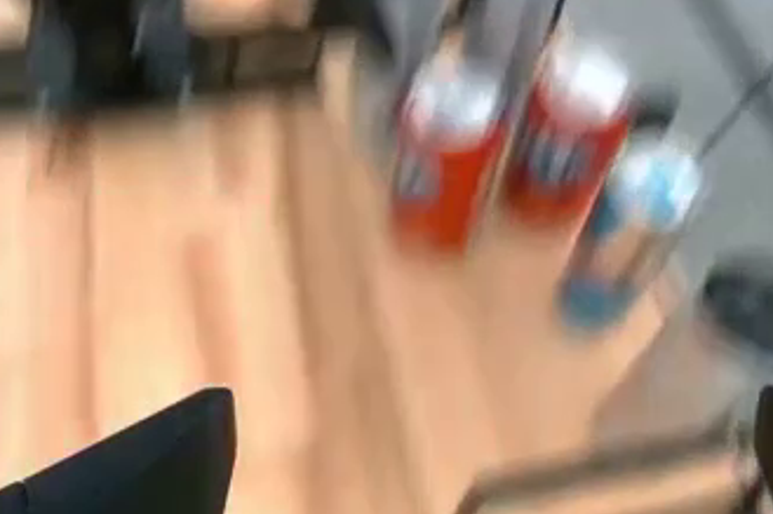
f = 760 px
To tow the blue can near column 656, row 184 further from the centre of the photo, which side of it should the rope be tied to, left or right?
Right
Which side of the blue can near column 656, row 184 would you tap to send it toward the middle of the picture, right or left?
Right
